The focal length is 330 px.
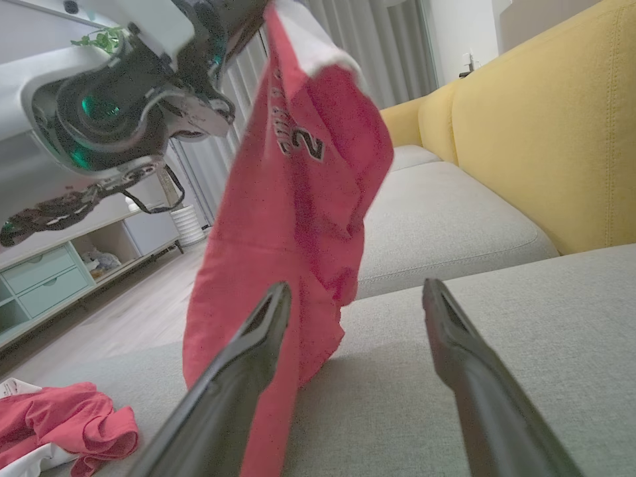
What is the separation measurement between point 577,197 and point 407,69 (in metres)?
3.205

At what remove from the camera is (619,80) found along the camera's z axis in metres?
0.413

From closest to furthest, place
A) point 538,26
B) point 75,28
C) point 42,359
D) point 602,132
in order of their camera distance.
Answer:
point 602,132
point 538,26
point 42,359
point 75,28

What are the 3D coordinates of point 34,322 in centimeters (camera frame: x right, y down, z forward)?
(-152.7, 45.4, 183.9)

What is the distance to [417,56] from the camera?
3.216 meters

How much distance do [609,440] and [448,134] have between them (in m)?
1.572

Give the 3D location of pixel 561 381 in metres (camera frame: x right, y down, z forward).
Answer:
(0.178, 0.104, 0.213)

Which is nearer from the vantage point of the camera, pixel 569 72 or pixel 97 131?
pixel 97 131

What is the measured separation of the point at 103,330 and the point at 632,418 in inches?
85.70

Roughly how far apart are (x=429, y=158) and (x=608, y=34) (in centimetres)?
133.7

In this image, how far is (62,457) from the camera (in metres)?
0.304

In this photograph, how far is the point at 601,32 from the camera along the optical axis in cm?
43.1

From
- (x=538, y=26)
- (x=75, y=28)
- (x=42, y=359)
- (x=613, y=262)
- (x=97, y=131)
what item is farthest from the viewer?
(x=75, y=28)

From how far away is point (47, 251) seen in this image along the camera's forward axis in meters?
2.042

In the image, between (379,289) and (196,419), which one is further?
(379,289)

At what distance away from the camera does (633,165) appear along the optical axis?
0.430m

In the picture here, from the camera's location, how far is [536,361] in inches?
9.33

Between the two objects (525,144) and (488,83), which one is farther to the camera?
(488,83)

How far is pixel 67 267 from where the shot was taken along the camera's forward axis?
212.6 cm

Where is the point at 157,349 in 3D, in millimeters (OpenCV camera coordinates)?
(-252, 175, 526)

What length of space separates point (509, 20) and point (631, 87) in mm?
1229

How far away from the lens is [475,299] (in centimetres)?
35.2

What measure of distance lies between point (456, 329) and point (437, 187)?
0.955 metres
